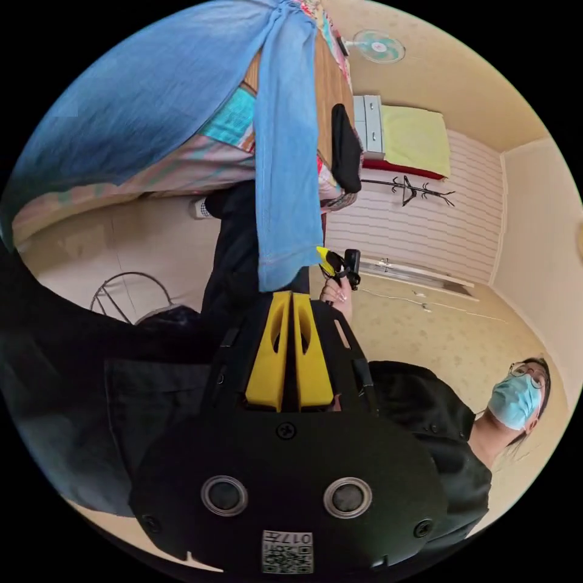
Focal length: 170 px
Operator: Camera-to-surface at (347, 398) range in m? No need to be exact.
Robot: 0.06 metres
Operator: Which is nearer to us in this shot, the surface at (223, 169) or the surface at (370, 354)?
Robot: the surface at (223, 169)
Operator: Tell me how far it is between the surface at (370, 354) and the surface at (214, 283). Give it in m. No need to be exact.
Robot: 0.84 metres
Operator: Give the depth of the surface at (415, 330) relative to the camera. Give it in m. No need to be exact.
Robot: 1.00 metres
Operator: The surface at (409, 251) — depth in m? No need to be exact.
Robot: 2.14 metres
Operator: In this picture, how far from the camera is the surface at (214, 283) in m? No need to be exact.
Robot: 0.33 metres
